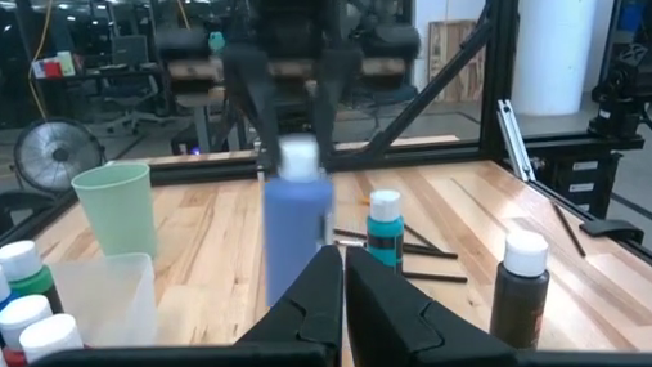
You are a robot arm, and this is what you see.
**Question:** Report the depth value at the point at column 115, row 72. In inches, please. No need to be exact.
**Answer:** Looks like 145 inches.

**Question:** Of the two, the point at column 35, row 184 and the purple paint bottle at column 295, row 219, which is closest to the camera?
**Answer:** The closer one is the purple paint bottle at column 295, row 219.

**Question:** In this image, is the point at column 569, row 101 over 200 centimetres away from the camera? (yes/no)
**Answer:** Yes

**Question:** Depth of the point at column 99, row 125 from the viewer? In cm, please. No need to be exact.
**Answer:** The depth is 363 centimetres.

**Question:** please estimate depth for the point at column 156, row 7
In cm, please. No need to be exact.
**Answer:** About 384 centimetres from the camera.

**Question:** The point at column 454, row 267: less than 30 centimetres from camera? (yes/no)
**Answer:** No

